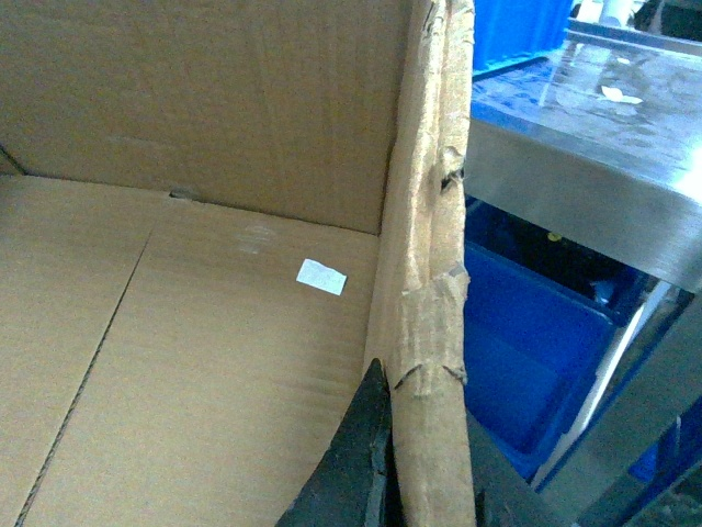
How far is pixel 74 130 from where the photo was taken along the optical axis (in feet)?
0.908

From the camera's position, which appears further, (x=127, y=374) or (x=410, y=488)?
(x=127, y=374)

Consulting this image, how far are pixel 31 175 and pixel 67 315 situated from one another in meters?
0.133

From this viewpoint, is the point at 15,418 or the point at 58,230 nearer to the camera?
the point at 15,418

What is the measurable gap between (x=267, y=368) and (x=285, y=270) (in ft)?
0.217

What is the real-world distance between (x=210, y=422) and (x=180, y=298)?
3.21 inches

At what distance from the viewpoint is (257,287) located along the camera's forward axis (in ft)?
0.929

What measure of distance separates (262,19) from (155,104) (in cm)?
9.0

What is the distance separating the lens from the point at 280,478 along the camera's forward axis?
0.227 meters

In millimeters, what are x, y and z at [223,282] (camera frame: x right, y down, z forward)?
(-88, 7, 283)

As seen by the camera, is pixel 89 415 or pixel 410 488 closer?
pixel 410 488

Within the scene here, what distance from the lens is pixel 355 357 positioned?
26.0 cm

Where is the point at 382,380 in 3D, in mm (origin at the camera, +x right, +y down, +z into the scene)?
(4, 21, 86)

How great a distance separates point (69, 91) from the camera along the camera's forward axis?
0.813ft

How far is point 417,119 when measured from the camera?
11.0cm

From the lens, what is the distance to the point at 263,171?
27.7 centimetres

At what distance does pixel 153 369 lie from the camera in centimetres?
25.4

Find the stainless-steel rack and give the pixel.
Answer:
(570, 187)
